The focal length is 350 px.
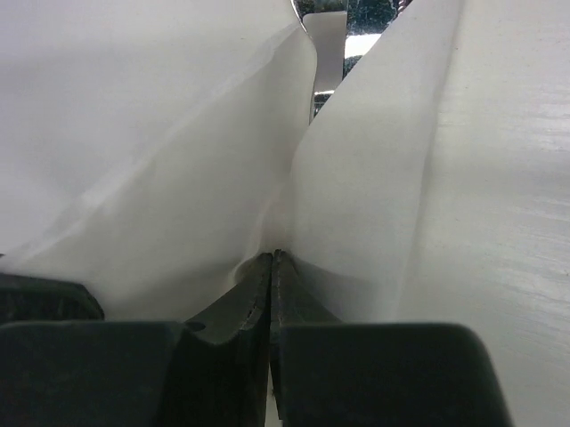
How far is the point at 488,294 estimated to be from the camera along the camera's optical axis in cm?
11.8

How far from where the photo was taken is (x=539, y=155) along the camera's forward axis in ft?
0.348

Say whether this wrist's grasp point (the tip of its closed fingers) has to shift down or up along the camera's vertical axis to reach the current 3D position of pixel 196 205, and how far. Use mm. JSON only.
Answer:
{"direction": "up", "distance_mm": 24}

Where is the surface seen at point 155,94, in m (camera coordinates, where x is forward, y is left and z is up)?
(0.167, 0.063, 0.058)

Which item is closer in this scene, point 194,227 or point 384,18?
point 384,18

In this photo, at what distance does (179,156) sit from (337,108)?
0.077 m

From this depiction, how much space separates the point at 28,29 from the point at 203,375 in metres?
0.245

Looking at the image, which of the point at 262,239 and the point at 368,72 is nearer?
the point at 368,72

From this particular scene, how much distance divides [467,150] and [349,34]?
58 mm

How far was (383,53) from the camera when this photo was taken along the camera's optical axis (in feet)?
0.396

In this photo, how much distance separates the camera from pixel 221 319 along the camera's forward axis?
0.079m

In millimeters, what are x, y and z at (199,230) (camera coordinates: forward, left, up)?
(169, 42, -7)

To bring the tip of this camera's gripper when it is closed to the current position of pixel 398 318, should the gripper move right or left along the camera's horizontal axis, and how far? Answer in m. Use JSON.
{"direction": "right", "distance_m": 0.048}

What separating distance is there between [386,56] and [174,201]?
11.3 cm

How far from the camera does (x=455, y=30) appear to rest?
0.362 ft

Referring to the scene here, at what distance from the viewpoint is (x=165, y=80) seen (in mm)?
164

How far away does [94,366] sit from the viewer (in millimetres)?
31

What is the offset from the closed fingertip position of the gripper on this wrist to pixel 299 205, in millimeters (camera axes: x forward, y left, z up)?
(-4, -11, 24)

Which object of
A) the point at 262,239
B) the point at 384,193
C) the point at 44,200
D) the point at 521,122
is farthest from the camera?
the point at 44,200

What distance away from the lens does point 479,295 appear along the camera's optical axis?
11.9 centimetres

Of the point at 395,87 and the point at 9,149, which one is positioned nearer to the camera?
the point at 395,87

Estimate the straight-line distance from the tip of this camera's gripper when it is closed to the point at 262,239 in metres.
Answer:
0.013

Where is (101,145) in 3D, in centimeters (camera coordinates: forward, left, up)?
(18.9, 10.0, 3.8)

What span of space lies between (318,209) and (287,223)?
0.052 feet

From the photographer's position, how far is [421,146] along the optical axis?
0.121 metres

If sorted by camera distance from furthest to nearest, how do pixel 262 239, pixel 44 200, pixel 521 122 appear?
pixel 44 200
pixel 262 239
pixel 521 122

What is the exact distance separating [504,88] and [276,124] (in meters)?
0.079
